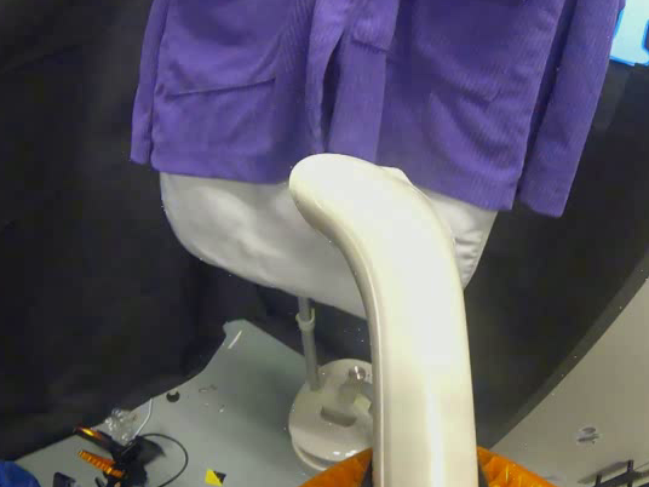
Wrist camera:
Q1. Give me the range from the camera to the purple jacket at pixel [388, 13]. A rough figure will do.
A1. By my estimate, the purple jacket at pixel [388, 13] is 0.20 m from the camera.

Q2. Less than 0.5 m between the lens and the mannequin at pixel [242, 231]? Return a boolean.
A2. true

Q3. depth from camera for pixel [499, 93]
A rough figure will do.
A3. The picture puts pixel [499, 93] at a depth of 0.21 m.

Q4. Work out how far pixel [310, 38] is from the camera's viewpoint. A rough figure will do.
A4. The picture puts pixel [310, 38] at a depth of 0.21 m.

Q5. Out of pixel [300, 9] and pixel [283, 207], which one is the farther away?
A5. When pixel [300, 9] and pixel [283, 207] are compared by camera distance, the farther is pixel [283, 207].

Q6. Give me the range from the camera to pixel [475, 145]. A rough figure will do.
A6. Looking through the camera, pixel [475, 145] is about 0.23 m away.

